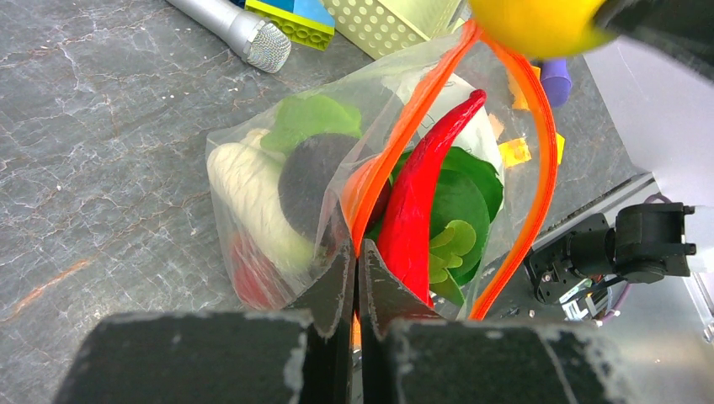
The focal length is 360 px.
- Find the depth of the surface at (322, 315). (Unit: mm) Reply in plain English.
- In this image, the depth of the surface at (322, 315) is roughly 78 millimeters.
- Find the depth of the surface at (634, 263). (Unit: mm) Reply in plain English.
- In this image, the depth of the surface at (634, 263) is roughly 421 millimeters.
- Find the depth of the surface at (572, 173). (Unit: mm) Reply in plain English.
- In this image, the depth of the surface at (572, 173) is roughly 581 millimeters.
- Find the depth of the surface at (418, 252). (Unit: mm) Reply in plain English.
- In this image, the depth of the surface at (418, 252) is roughly 197 millimeters.
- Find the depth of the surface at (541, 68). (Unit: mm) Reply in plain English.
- In this image, the depth of the surface at (541, 68) is roughly 575 millimeters.
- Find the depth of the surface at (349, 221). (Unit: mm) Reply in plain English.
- In this image, the depth of the surface at (349, 221) is roughly 125 millimeters.
